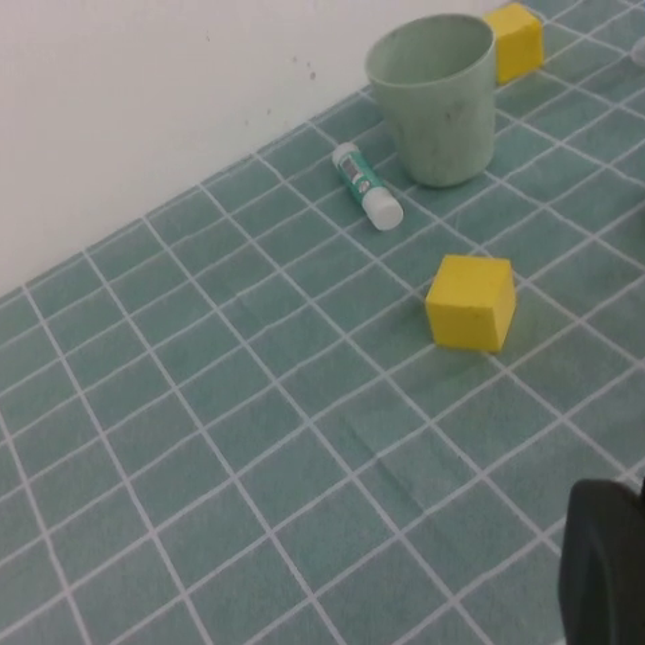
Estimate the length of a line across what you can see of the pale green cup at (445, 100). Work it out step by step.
Actual size: about 6.9 cm
Opposite edges: (376, 100), (493, 100)
Size in the image = 493 - 376 = 117 px
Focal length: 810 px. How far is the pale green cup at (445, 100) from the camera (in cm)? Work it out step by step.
Distance = focal length * actual size / size in the image = 810 * 6.9 / 117 = 47.8 cm
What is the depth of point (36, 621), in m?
0.389
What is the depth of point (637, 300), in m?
0.422
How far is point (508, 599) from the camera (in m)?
0.335
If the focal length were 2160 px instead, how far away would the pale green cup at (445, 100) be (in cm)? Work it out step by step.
Distance = focal length * actual size / size in the image = 2160 * 6.9 / 117 = 127.4 cm
